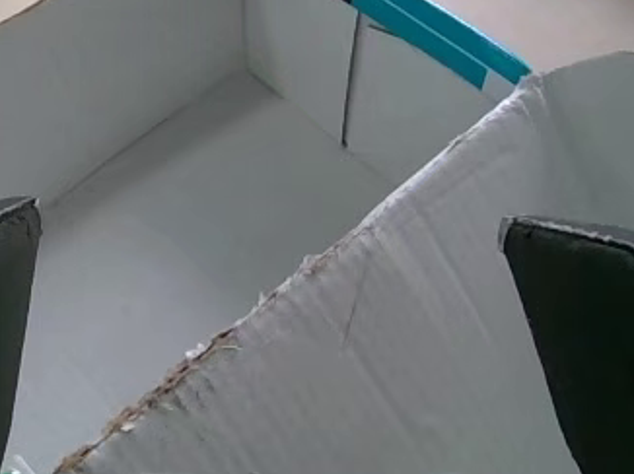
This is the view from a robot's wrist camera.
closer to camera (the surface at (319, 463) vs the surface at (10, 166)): surface at (319, 463)
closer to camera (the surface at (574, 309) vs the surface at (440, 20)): surface at (574, 309)
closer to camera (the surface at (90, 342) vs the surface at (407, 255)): surface at (407, 255)
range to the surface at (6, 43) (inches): 9.2
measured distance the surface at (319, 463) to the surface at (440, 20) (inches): 5.6
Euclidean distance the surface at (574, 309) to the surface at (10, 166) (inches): 8.9
